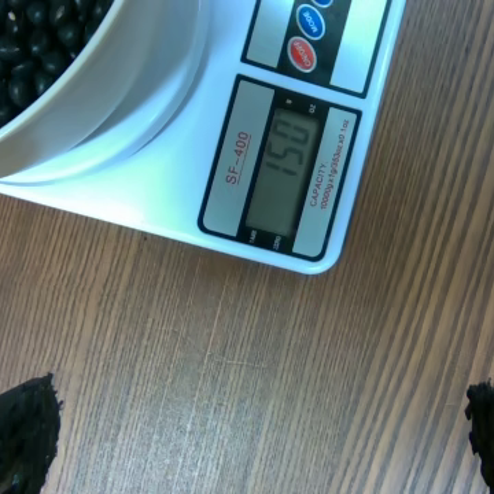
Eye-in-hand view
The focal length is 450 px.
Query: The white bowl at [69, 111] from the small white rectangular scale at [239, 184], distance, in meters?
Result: 0.082
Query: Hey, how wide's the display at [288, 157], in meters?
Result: 0.020
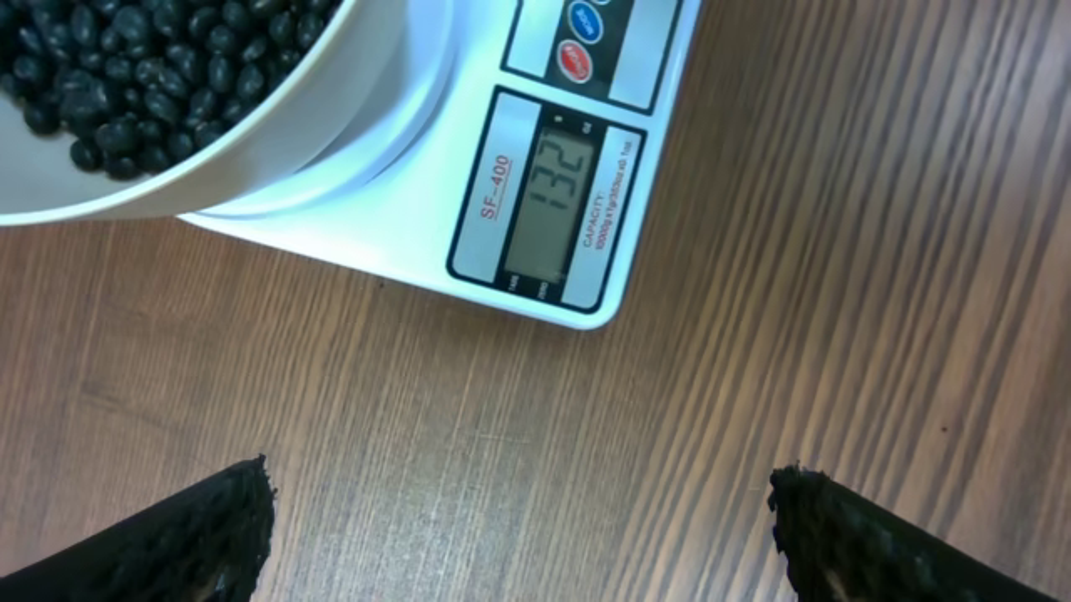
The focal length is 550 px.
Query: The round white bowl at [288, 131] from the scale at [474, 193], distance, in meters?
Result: 0.077
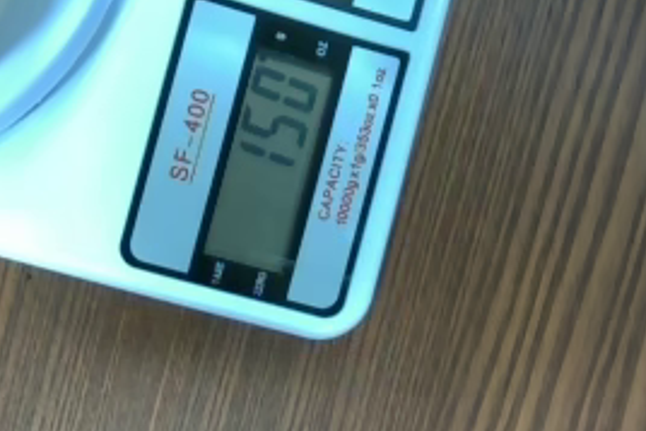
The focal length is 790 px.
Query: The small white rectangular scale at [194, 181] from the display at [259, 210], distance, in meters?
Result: 0.017
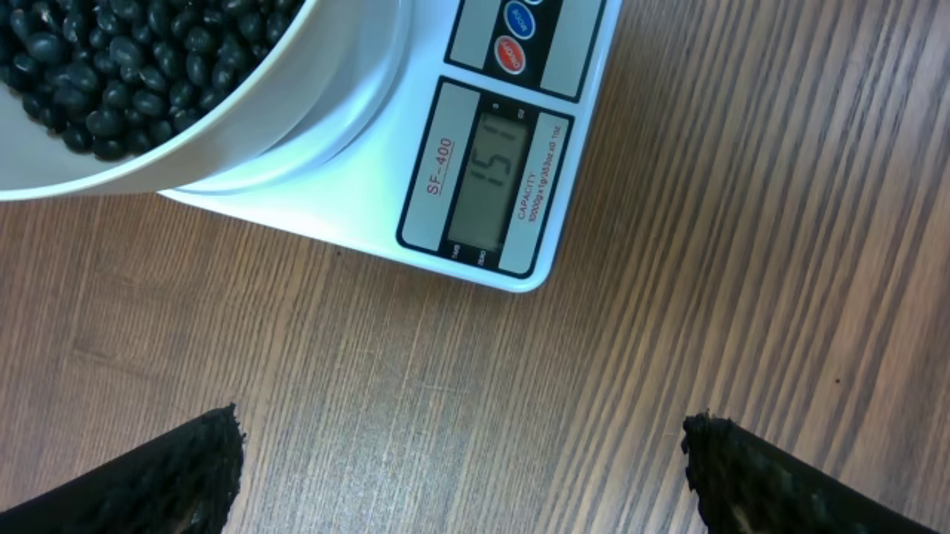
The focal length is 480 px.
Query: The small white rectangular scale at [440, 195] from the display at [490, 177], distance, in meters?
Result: 0.021
